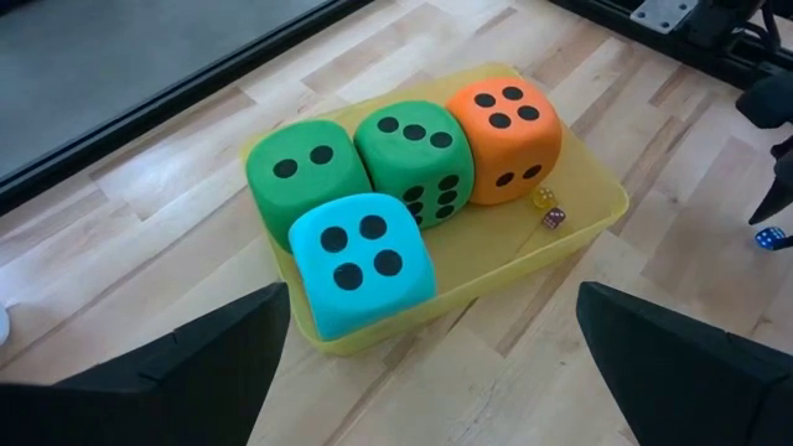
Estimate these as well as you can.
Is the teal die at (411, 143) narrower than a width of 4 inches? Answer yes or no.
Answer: yes
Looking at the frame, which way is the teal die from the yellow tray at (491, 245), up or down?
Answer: up
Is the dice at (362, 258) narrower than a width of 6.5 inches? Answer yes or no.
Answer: yes
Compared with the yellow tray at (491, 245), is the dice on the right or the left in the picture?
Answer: left
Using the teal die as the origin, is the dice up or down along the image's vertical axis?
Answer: down
